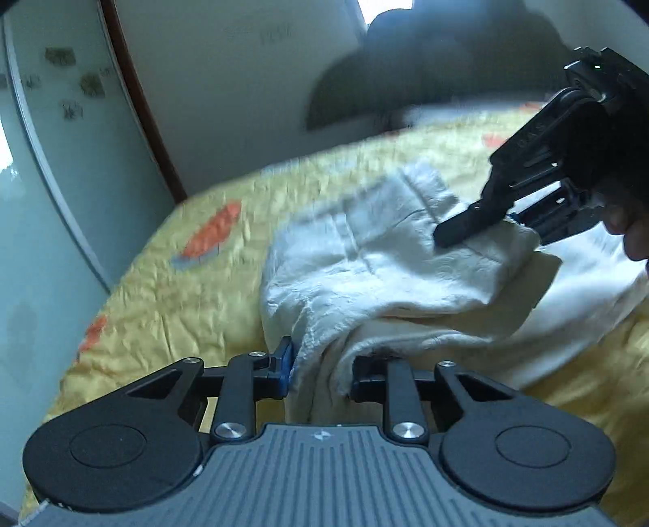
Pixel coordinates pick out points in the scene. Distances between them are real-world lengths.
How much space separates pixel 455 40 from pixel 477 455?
1699mm

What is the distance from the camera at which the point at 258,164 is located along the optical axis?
1.404 m

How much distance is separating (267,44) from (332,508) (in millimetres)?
1546

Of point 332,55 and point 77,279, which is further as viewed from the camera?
point 332,55

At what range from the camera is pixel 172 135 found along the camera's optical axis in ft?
4.167

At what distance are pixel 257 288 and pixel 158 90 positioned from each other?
144.3cm

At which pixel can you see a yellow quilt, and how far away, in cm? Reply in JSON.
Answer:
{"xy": [162, 292], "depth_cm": 35.3}

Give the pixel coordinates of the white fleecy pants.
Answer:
(390, 264)

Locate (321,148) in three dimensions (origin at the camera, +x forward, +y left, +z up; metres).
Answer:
(1.379, -0.001, 0.599)

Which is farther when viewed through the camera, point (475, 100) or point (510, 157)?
point (475, 100)

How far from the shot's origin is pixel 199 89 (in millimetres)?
1173

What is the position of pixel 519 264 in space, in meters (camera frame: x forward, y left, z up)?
(0.126, -0.098, 0.004)

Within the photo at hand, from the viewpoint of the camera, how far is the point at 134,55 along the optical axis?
100.1cm

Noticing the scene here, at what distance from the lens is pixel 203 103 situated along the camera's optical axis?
1214mm

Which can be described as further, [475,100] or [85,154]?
[475,100]

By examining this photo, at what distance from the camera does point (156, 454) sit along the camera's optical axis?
0.048 m

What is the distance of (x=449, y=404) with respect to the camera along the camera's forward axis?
2.91 inches

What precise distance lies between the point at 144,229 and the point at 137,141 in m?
0.467

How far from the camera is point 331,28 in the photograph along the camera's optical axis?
1.070 m
